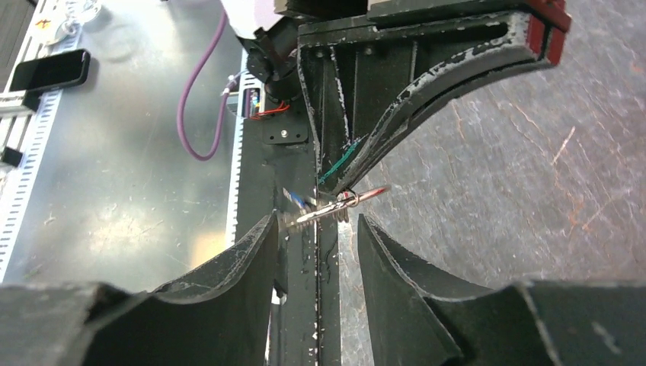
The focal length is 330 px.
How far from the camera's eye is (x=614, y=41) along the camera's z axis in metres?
0.489

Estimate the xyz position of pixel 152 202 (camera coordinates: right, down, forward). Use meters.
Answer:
(-0.255, 0.028, 0.492)

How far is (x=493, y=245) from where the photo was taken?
1.353ft

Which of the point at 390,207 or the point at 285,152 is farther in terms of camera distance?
the point at 285,152

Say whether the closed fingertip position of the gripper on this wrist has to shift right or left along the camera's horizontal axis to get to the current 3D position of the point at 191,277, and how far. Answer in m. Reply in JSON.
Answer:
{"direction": "left", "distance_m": 0.031}

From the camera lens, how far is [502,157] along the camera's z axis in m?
0.450

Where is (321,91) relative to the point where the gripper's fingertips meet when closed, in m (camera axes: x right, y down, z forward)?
(0.002, -0.063, 0.013)

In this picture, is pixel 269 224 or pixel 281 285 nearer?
pixel 269 224

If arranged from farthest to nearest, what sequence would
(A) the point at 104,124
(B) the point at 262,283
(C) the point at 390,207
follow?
(A) the point at 104,124 > (C) the point at 390,207 > (B) the point at 262,283

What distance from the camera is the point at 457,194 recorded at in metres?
0.440

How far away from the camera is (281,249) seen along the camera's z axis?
442 mm

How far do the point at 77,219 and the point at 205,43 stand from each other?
362 millimetres

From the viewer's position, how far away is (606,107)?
0.455 meters

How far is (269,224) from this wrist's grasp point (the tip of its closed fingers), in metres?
0.026

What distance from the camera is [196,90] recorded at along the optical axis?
1.823 feet

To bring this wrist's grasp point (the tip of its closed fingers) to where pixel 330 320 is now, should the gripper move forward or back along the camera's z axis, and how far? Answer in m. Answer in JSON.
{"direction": "forward", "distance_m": 0.259}

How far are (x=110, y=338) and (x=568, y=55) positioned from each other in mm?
639

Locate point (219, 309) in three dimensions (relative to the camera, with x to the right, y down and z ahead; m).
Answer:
(-0.020, 0.024, 0.063)

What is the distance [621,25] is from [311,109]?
600 mm

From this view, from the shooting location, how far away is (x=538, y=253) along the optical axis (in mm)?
402

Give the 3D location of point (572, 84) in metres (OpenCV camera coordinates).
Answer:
(0.366, -0.145, 0.474)

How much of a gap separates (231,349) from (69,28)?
0.813m

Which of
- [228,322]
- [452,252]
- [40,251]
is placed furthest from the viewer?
[40,251]

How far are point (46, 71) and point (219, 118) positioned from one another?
1.192 ft

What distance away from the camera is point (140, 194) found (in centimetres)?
50.0

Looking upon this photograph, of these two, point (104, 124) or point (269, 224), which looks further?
point (104, 124)

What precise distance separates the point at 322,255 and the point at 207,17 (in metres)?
0.494
